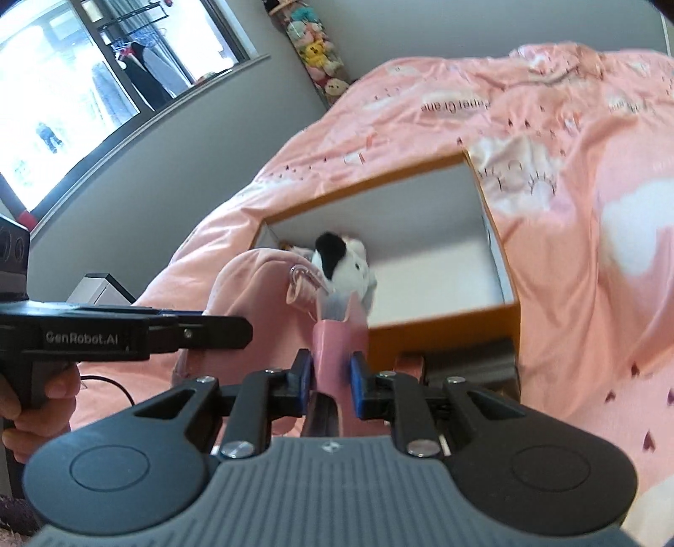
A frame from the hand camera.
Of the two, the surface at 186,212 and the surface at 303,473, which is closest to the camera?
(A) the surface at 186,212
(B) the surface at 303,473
(B)
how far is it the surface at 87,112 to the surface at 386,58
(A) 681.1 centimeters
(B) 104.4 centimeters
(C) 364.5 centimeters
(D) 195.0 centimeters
(D)
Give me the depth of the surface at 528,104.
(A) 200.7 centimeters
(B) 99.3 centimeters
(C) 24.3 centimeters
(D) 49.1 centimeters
(D)
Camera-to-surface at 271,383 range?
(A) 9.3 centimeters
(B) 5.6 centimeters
(A)
